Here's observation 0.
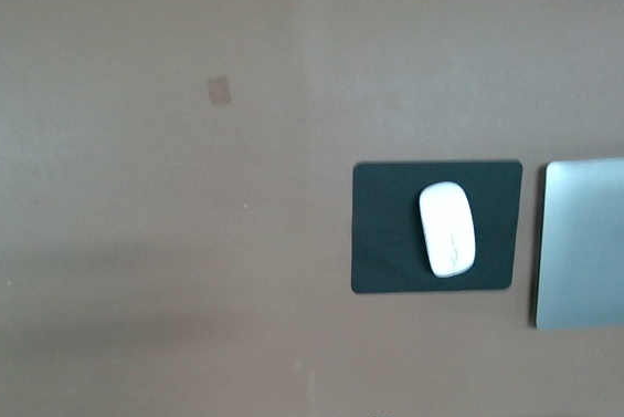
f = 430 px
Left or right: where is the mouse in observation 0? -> right
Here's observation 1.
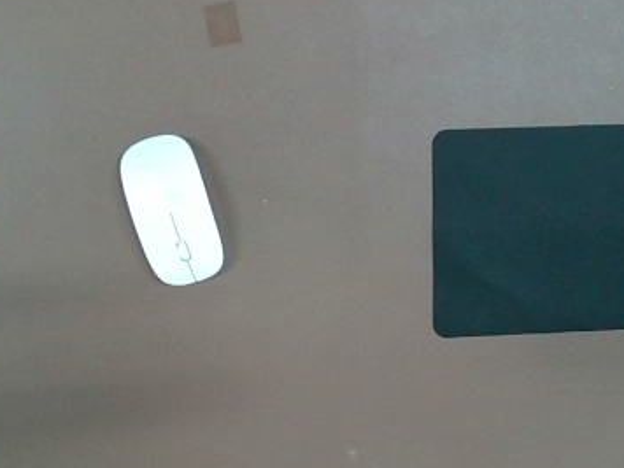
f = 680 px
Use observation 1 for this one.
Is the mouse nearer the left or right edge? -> left
